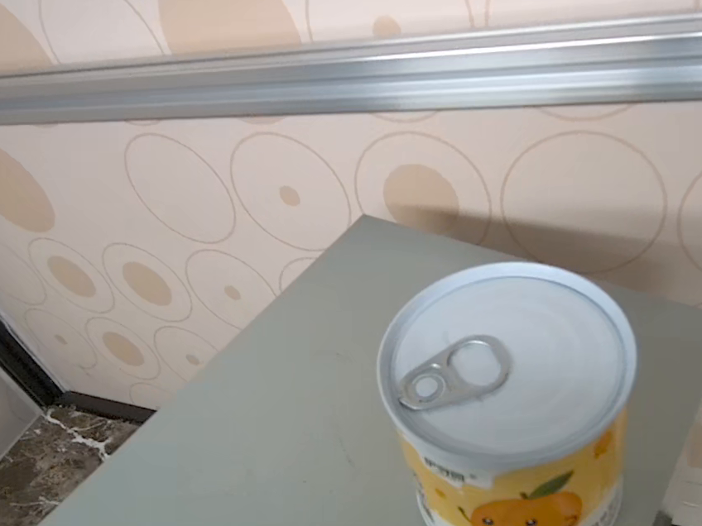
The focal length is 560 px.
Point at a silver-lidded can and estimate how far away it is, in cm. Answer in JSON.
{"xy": [507, 356], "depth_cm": 16.5}
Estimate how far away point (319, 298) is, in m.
0.299
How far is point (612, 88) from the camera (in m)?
0.276
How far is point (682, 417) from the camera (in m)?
0.212
